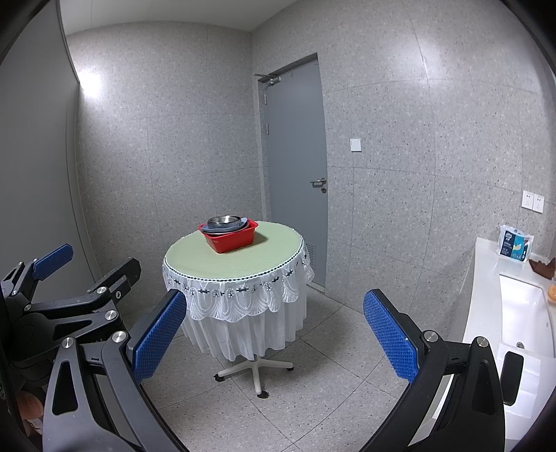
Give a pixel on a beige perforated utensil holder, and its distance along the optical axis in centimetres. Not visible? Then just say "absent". absent
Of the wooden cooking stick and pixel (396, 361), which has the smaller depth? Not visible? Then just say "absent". absent
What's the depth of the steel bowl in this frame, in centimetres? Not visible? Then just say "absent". 86.5 cm.
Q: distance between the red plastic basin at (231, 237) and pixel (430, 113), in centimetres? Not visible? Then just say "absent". 123.6 cm.
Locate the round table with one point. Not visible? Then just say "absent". (250, 257)
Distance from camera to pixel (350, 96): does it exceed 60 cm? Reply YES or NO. YES.
